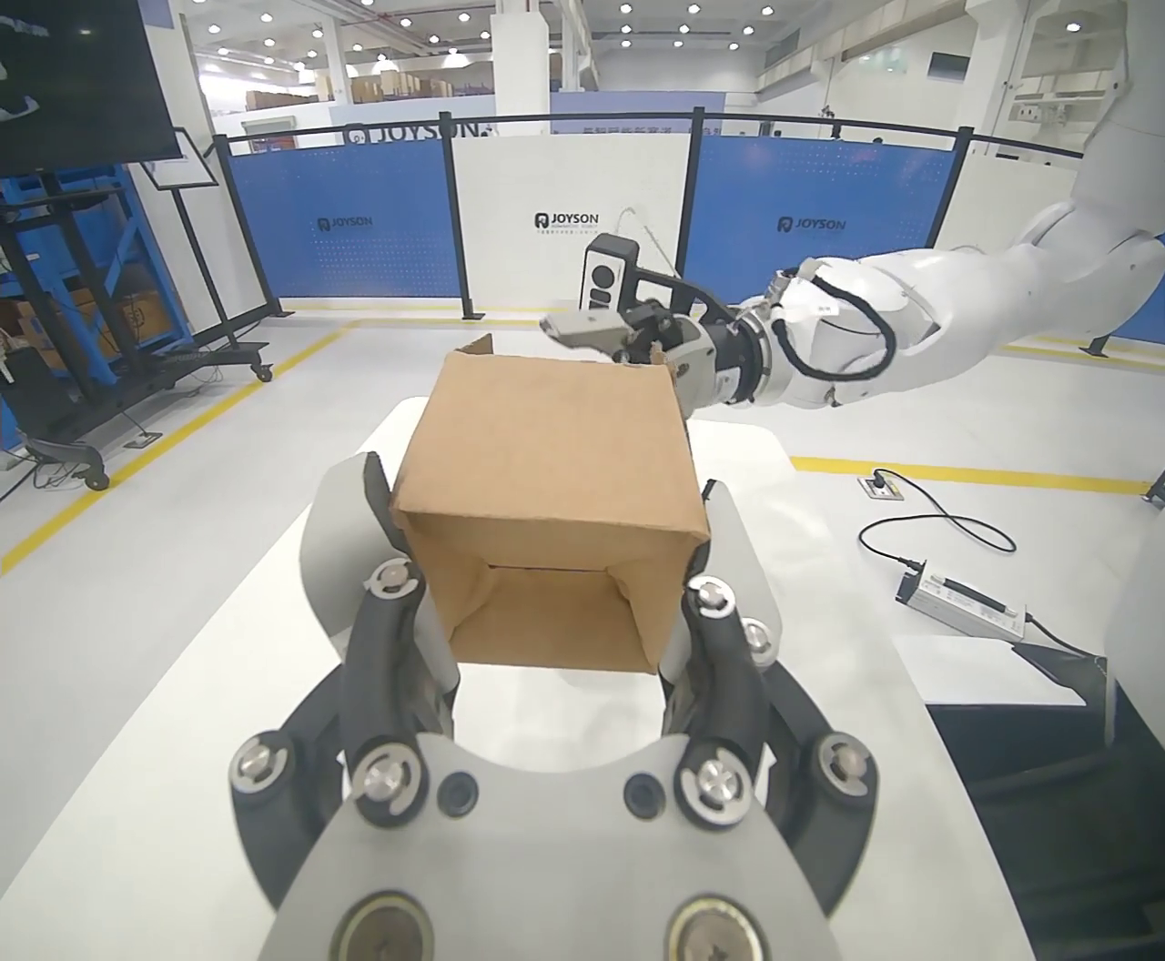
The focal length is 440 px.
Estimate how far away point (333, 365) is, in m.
2.41
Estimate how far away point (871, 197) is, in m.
2.35
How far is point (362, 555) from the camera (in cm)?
9.1
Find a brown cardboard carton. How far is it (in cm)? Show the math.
Location: (548, 509)
Edge pixels: (395, 487), (707, 537)
Span in pixels = sqrt((707 - 395)^2 + (537 - 487)^2) = 316 px
Actual span ≈ 7.7 cm
Distance from the camera = focal length * actual span / span in pixels = 440 * 7.7 / 316 = 10.7 cm
